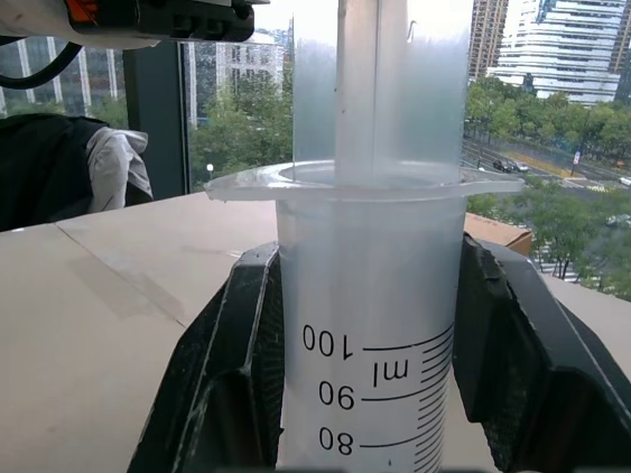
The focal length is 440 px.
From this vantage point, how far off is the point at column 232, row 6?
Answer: 0.150 m
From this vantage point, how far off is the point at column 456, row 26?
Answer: 0.074 m
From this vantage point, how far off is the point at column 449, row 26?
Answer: 0.073 m
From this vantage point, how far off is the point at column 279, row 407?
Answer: 0.079 m
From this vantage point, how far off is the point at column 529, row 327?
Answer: 0.063 m
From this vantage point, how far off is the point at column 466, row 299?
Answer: 0.082 m
